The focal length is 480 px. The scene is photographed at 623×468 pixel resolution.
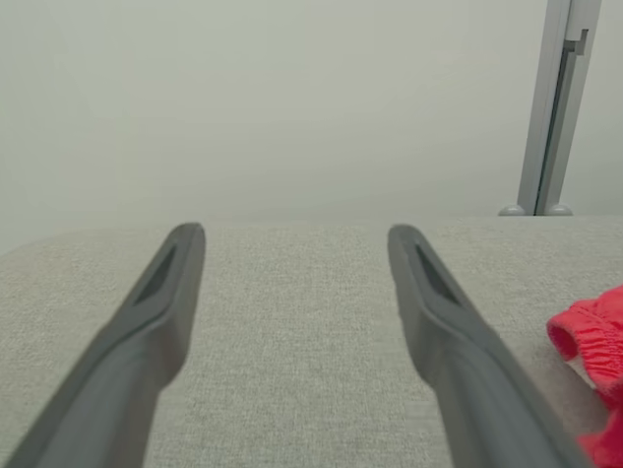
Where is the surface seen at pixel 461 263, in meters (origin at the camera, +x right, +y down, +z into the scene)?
(0.120, 0.023, 0.390)

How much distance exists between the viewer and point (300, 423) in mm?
262

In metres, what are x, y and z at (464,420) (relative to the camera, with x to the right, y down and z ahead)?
(0.021, 0.025, 0.068)

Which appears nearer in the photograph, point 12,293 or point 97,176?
point 12,293

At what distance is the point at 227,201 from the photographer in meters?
0.823

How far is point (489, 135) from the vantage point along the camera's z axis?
0.732 metres

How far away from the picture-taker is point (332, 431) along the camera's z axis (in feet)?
0.841

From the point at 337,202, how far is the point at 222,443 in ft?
1.912

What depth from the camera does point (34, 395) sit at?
11.57 inches

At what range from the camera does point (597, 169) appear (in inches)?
29.48

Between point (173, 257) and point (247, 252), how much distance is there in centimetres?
34.2

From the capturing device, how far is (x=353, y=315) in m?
0.338

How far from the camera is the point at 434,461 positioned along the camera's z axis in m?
0.238

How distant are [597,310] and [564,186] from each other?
584 mm

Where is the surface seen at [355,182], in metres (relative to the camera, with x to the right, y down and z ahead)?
(0.073, -0.084, 0.787)

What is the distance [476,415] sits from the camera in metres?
0.066

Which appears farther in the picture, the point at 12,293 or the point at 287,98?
the point at 287,98

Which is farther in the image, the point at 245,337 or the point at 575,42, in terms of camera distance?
the point at 575,42

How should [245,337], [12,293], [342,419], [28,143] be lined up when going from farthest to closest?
[28,143] → [12,293] → [245,337] → [342,419]

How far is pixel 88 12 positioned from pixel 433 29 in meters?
0.498

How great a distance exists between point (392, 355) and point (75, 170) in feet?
2.315

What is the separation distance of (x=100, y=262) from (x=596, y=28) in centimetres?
69.1

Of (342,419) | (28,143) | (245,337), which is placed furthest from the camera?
(28,143)
